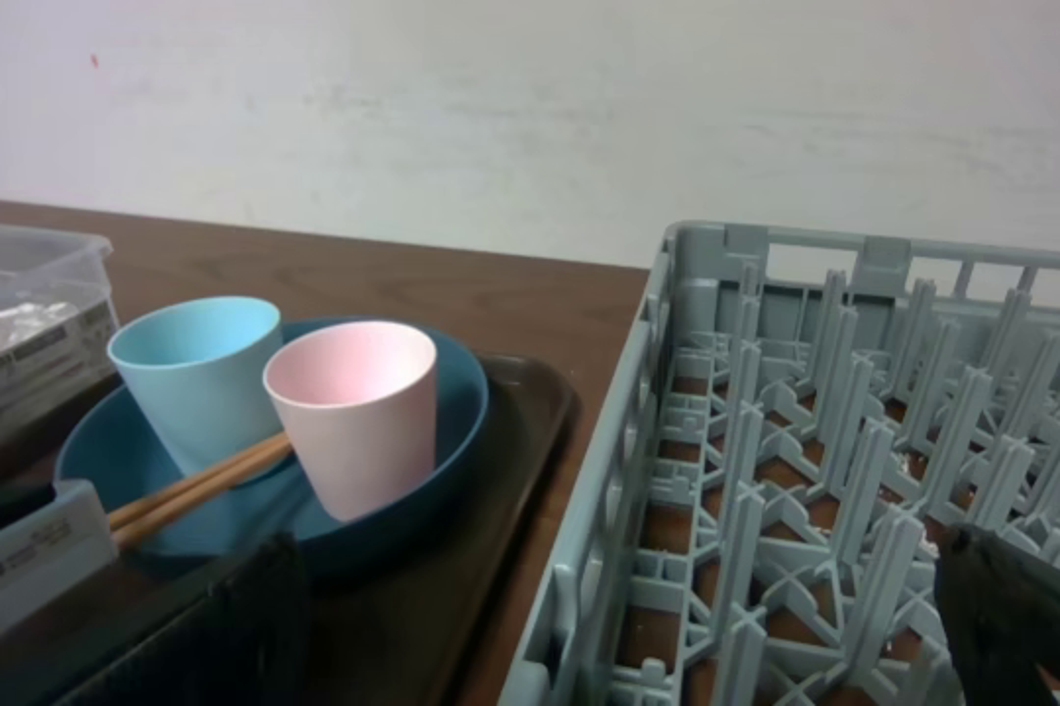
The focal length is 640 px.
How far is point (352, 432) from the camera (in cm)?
27.4
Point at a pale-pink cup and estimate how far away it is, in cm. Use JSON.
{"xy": [348, 375], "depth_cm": 32.3}
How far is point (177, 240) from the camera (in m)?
0.668
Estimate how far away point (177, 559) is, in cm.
25.3
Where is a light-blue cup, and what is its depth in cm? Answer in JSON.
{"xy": [187, 391], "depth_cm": 29.2}
